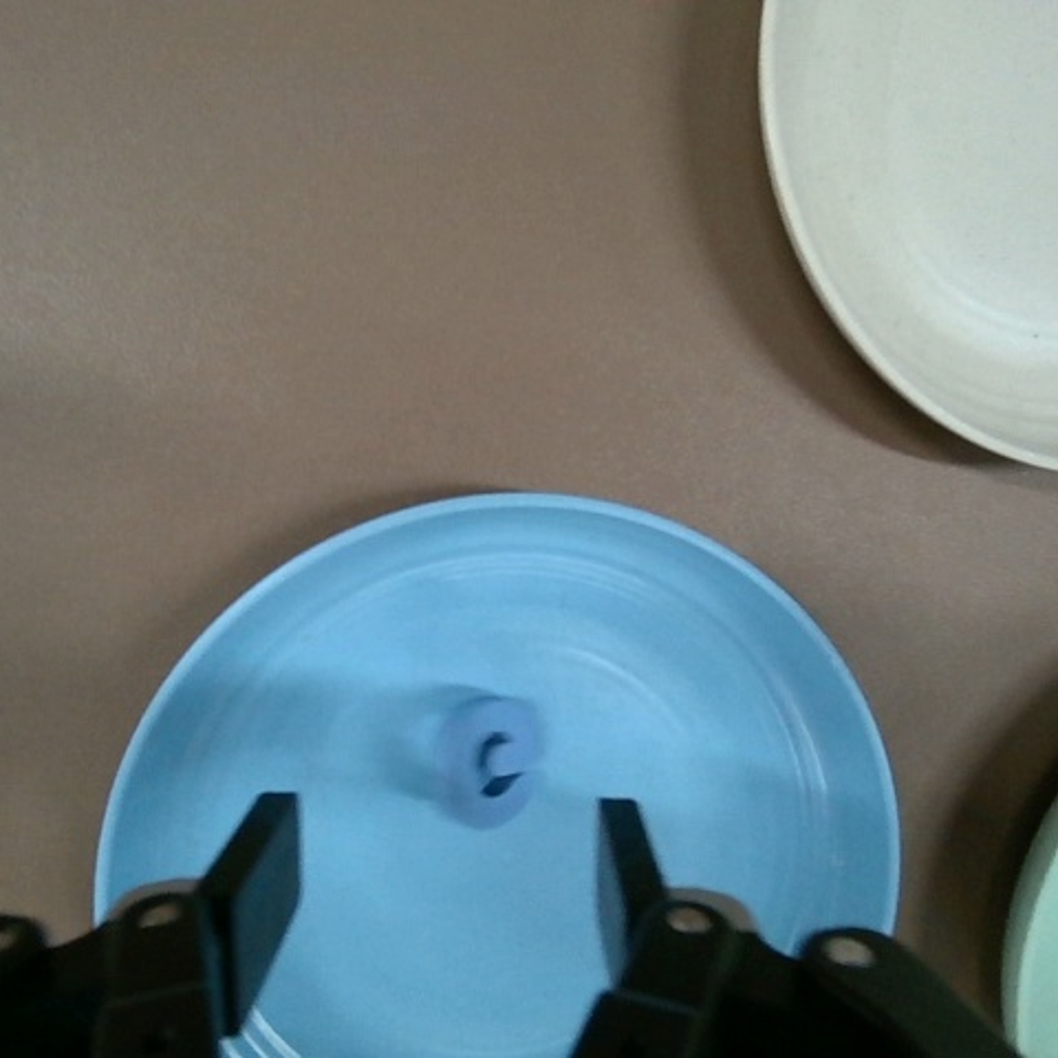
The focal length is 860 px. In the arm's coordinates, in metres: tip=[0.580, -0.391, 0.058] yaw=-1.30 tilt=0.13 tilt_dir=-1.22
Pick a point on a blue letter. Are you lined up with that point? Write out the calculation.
Blue letter: pixel (483, 761)
Spot straight below the gripper: (431, 758)
Gap right in the image ≈ 0.014 m
Gap up in the image ≈ 0.000 m
Image right, in the arm's axes = (cos(yaw), sin(yaw)) = (cos(-1.30), sin(-1.30)) = (0.267, -0.964)
Image up, in the arm's axes = (-sin(yaw), cos(yaw)) = (0.964, 0.267)
Move = gap right × image right + gap up × image up = 0.014 × (0.267, -0.964) + 0.000 × (0.964, 0.267) = (0.004, -0.013) m
New position = tip + move = (0.580, -0.391) + (0.004, -0.013) = (0.584, -0.404) m
Distance to move = √(0.004² + (-0.013)²) = 0.014 m
Lined up (within 0.02 m)? 0.014 < 0.02, so yes
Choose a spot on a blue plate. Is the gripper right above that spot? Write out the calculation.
Blue plate: pixel (186, 728)
Spot straight below the gripper: (431, 758)
Gap right in the image ≈ -0.058 m
Gap up in the image ≈ 0.016 m
Image right, in the arm's axes = (cos(yaw), sin(yaw)) = (cos(-1.30), sin(-1.30)) = (0.267, -0.964)
Image up, in the arm's axes = (-sin(yaw), cos(yaw)) = (0.964, 0.267)
Move = gap right × image right + gap up × image up = -0.058 × (0.267, -0.964) + 0.016 × (0.964, 0.267) = (0.000, 0.060) m
New position = tip + move = (0.580, -0.391) + (0.000, 0.060) = (0.580, -0.331) m
Distance to move = √(0.000² + 0.060²) = 0.060 m
Lined up (within 0.02 m)? 0.060 ≥ 0.02, so no
